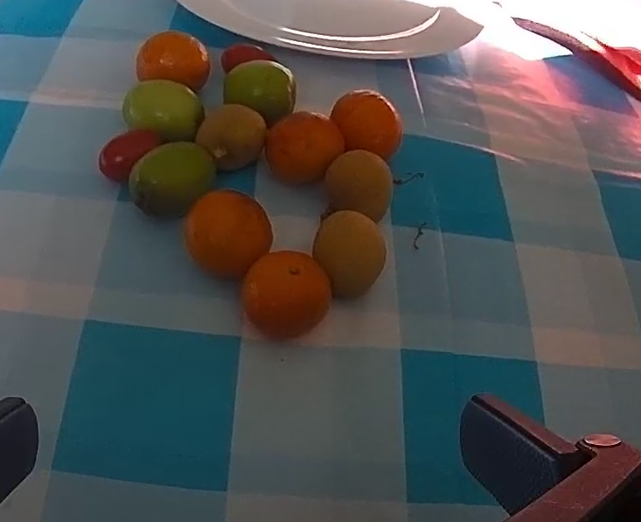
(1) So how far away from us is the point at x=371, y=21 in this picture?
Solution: approximately 14.1 in
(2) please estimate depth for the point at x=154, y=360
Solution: approximately 8.4 in
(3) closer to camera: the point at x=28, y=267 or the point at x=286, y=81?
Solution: the point at x=28, y=267
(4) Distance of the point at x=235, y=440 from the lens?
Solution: approximately 7.9 in
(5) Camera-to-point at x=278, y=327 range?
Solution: approximately 8.5 in
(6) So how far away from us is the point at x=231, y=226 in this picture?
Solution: approximately 8.8 in
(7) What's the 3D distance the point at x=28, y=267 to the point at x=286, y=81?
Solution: approximately 5.4 in
